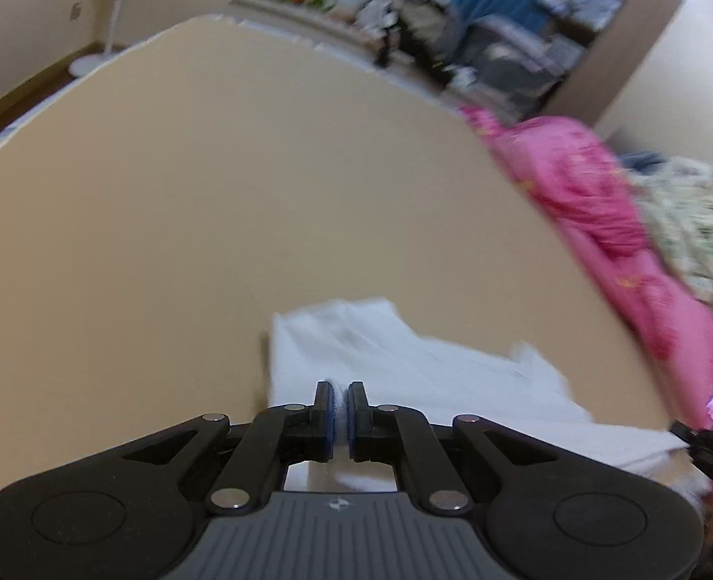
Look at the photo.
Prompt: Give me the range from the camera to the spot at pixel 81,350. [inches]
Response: Looks like 9.4 inches.

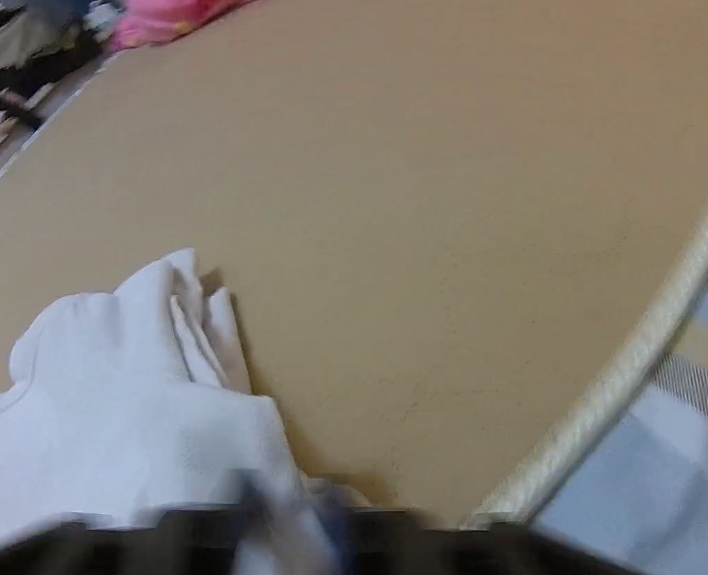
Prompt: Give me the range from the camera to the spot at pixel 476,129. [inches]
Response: Looks like 12.9 inches.

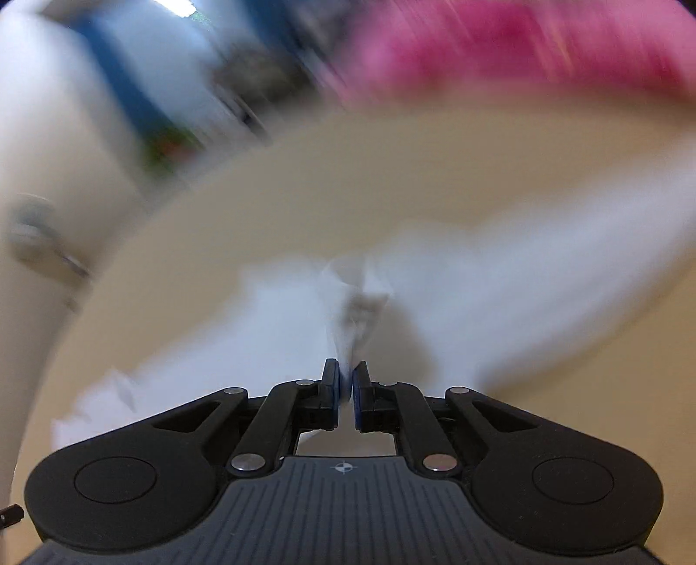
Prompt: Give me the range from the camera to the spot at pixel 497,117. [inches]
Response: Looks like 17.8 inches.

